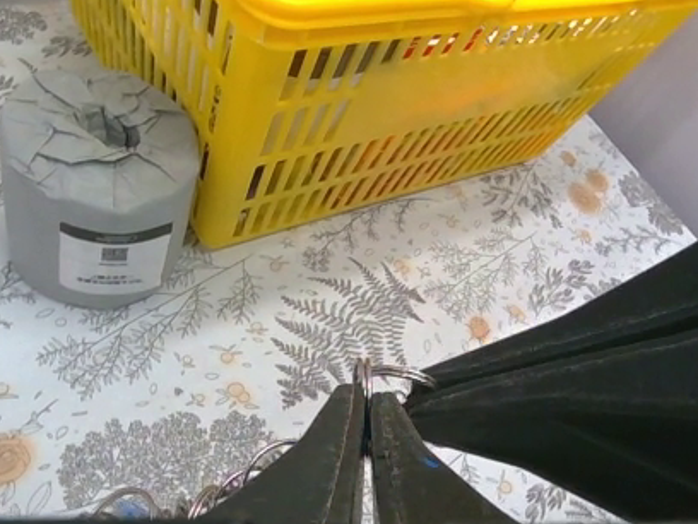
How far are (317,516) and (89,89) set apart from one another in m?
0.37

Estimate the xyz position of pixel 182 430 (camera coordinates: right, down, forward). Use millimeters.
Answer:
(-105, 106, 418)

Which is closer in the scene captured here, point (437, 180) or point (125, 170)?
point (125, 170)

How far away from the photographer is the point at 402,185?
56.8cm

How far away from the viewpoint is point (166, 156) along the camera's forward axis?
1.289ft

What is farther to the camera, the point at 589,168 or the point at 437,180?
the point at 589,168

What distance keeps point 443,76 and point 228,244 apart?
0.19 m

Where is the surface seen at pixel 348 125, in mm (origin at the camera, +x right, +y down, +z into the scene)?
(0, -84, 427)

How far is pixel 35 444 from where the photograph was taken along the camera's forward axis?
38.5 centimetres

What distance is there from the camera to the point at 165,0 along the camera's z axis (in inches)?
15.13

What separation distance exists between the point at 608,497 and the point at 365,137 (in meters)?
0.34

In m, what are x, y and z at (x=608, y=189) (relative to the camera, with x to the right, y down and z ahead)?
(0.280, -0.078, 0.724)

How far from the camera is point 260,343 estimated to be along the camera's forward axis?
0.47 m

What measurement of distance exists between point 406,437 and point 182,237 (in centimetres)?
35.2

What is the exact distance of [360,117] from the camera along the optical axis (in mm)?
425

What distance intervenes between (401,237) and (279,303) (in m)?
0.14

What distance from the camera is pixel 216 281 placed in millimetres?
490

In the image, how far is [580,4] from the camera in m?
0.41

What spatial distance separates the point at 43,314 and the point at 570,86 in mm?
433

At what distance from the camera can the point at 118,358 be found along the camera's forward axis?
0.43 metres

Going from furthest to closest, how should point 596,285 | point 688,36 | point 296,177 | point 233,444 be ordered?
point 688,36 → point 596,285 → point 296,177 → point 233,444

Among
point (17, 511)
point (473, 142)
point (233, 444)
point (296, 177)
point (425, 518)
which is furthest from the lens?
point (473, 142)
